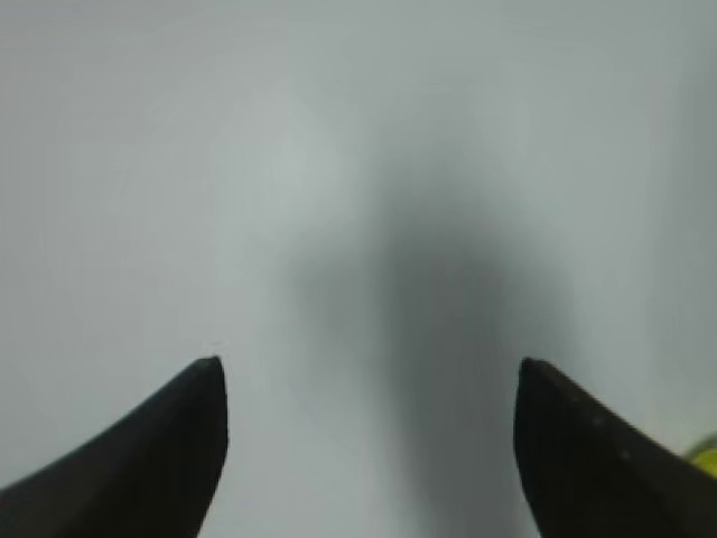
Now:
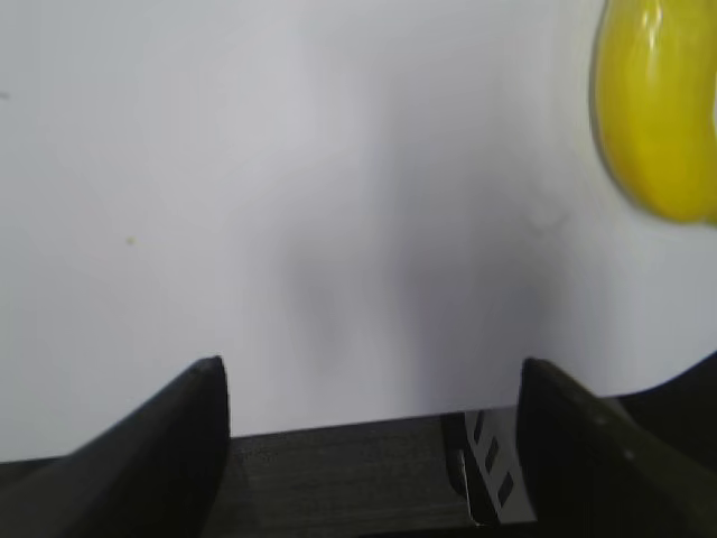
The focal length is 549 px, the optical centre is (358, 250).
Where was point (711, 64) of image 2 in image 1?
out of view
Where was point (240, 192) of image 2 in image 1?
out of view
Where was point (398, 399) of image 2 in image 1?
out of view
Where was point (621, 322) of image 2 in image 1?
out of view
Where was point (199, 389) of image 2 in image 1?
on the gripper
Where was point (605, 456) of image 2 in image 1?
on the gripper
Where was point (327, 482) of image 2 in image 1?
out of view
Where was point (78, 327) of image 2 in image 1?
out of view
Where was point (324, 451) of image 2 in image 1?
out of view
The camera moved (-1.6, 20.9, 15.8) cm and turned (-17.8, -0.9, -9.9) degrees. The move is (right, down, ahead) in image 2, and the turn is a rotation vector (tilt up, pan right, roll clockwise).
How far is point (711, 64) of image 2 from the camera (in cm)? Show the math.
In image 1: out of view, so can't triangulate
Depth by eye ≈ 21.3 cm
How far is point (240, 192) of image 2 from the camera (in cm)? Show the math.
In image 1: out of view, so can't triangulate
Depth by eye ≈ 25.1 cm
